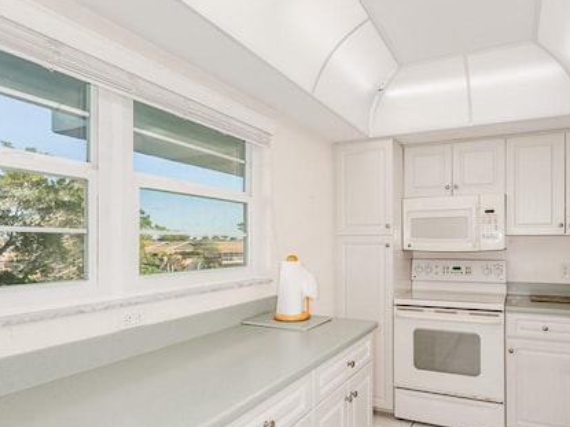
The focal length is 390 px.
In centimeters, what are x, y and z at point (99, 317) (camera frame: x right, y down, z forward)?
(-65, 38, 147)

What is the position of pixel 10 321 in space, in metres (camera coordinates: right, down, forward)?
(-0.78, 0.32, 1.24)

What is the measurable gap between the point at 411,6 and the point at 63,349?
2.03 metres

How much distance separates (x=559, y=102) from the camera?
2.18 meters

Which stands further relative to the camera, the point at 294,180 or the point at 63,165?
the point at 294,180

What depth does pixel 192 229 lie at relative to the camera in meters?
1.97

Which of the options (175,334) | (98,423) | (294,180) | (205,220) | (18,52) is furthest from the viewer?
(294,180)

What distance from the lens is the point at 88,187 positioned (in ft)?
5.08

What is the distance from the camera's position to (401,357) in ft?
8.83

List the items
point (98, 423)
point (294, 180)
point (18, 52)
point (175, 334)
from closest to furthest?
1. point (98, 423)
2. point (18, 52)
3. point (175, 334)
4. point (294, 180)

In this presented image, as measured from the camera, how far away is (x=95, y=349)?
1.43 meters

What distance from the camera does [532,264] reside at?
2.77 metres

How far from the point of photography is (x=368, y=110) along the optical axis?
2.75m

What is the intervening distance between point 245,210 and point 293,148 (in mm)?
600

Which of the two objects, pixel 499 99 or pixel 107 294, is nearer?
pixel 107 294

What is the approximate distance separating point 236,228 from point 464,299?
167cm

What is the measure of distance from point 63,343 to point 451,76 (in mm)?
2492

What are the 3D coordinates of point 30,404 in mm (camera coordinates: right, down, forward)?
(-685, 529, 1139)

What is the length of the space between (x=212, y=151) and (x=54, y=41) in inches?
32.7

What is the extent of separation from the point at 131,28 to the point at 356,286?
2.13 m

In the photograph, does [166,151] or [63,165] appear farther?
[166,151]

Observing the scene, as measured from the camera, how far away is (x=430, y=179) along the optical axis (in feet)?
9.65

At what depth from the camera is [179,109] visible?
5.90ft
